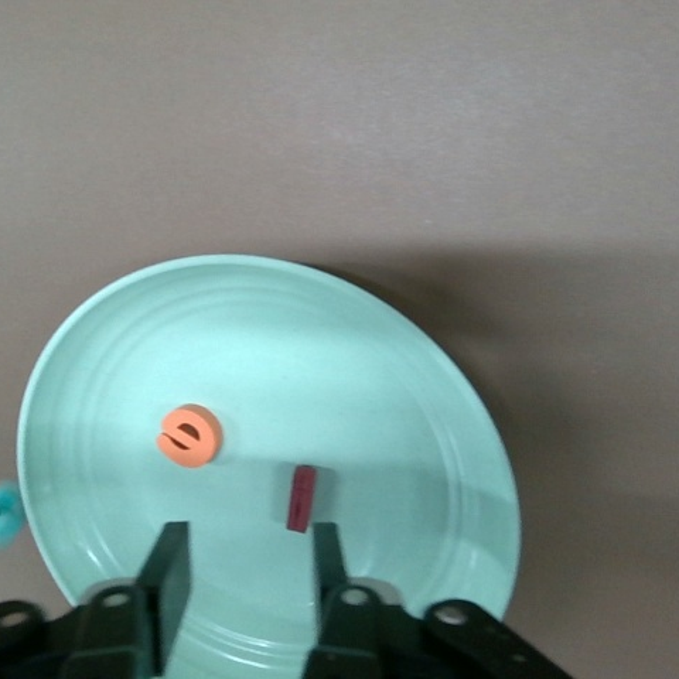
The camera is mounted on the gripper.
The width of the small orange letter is 2.5 centimetres.
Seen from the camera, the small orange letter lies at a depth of 22.1 centimetres.
